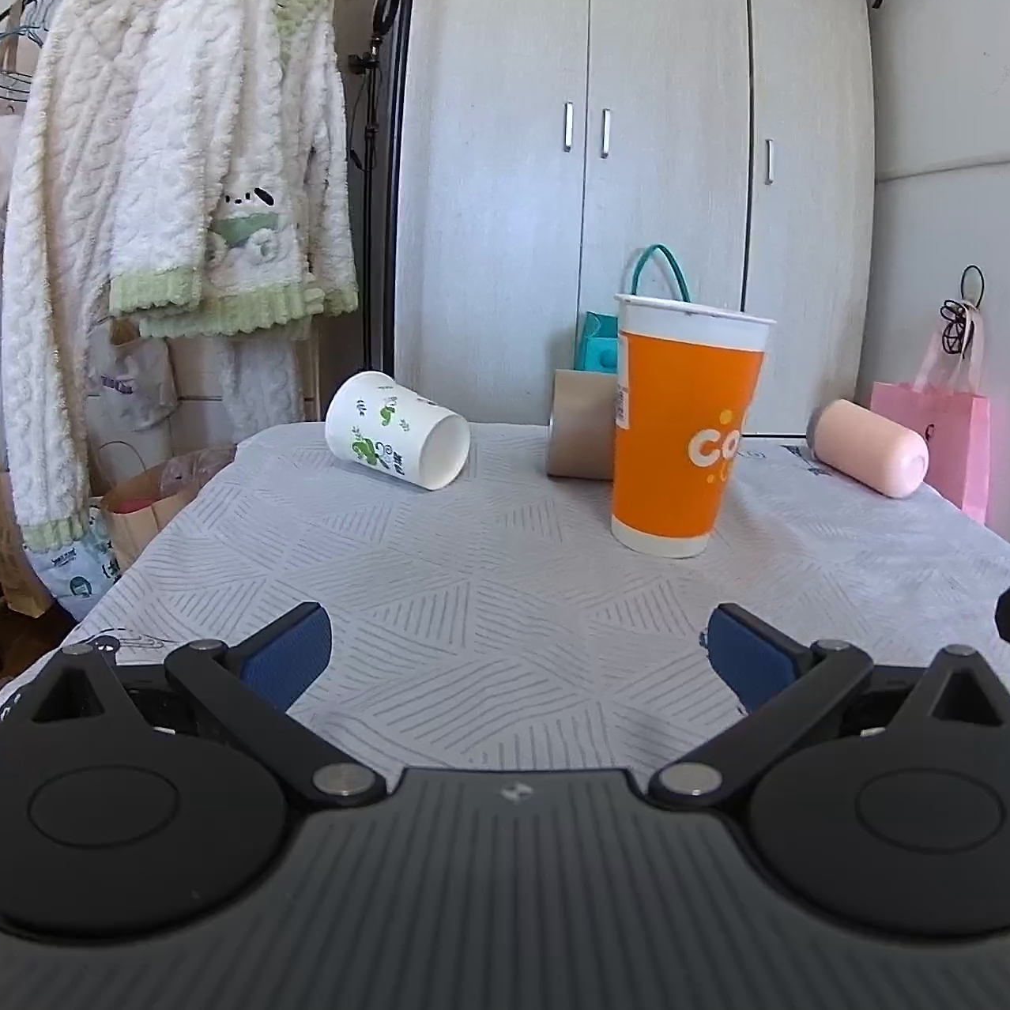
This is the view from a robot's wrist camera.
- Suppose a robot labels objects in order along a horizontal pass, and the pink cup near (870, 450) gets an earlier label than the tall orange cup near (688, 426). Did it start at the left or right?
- right
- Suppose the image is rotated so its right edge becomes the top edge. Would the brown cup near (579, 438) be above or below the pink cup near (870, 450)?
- below
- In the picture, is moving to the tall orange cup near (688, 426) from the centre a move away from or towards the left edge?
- away from
